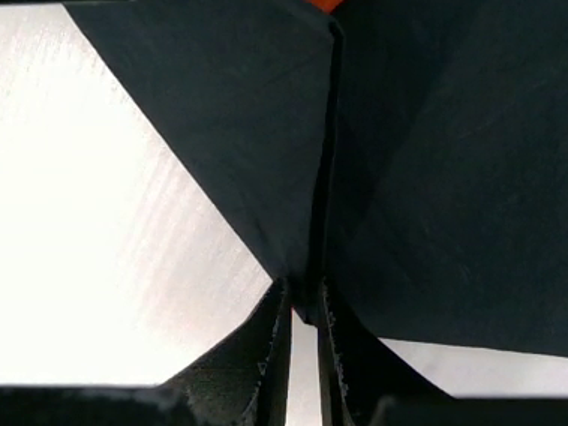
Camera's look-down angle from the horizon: 70 degrees
